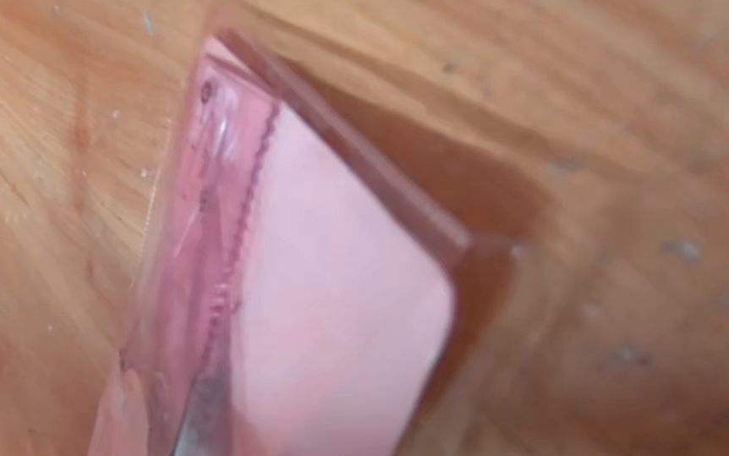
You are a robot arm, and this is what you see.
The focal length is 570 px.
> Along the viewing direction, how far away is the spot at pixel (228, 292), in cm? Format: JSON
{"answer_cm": 11.0}
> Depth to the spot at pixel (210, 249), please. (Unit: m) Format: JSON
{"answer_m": 0.114}
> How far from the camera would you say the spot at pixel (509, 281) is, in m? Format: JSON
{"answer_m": 0.077}
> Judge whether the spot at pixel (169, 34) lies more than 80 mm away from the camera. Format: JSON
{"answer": true}
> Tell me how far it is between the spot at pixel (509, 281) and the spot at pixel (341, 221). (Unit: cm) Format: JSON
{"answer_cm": 2.8}
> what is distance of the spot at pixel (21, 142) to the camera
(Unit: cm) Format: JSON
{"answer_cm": 19.6}
